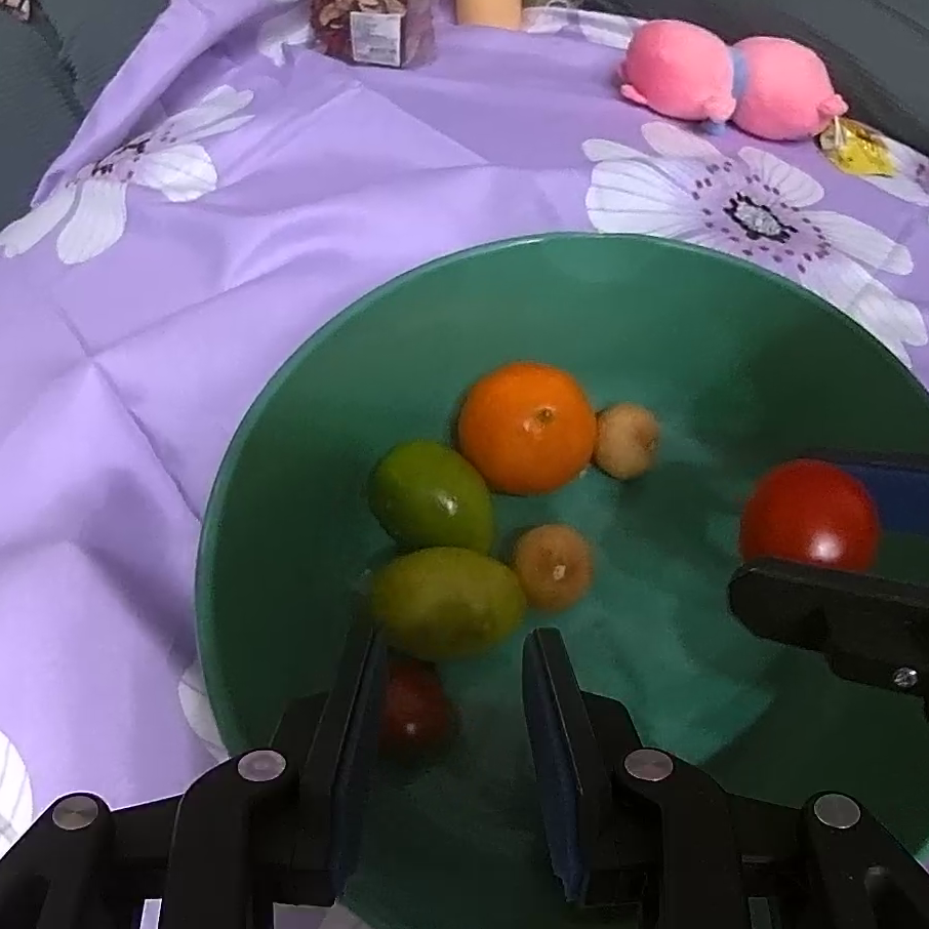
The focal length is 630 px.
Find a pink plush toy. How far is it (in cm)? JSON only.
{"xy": [771, 83], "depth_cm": 36.4}
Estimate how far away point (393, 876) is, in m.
0.12
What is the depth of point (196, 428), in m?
0.24
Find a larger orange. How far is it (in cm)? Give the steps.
Position in the image: (526, 431)
Edges: (484, 377), (573, 479)
Size in pixels = √((573 - 484)² + (479 - 377)²) = 135 px
True size ≈ 4.5 cm
Distance = focal length × true size / size in pixels = 630 × 4.5 / 135 = 21.0 cm
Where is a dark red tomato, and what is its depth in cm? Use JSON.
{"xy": [806, 509], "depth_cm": 10.9}
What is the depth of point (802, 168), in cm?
39.3
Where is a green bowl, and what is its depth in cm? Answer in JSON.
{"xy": [755, 375], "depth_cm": 19.8}
